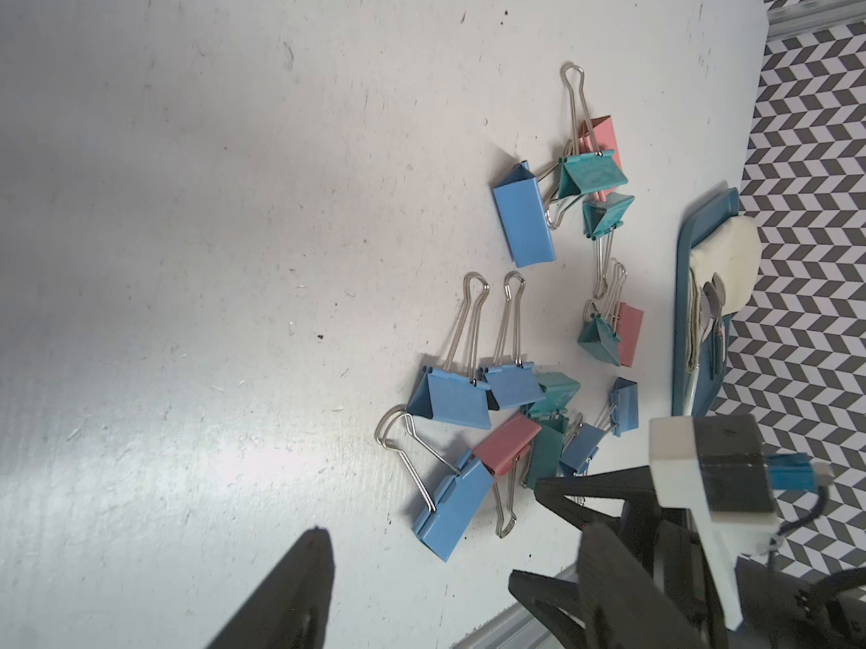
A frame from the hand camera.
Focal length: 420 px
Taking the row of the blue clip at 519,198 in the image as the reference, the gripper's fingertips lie below it.
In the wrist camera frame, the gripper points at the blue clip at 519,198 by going up.
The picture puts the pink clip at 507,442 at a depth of 28 centimeters.
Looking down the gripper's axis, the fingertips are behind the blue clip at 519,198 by 18 centimeters.
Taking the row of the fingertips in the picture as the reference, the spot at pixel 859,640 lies below it.
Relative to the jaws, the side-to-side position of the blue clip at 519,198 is 5 centimeters to the right.
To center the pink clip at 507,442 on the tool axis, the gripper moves 5 centimeters to the right and 12 centimeters down.
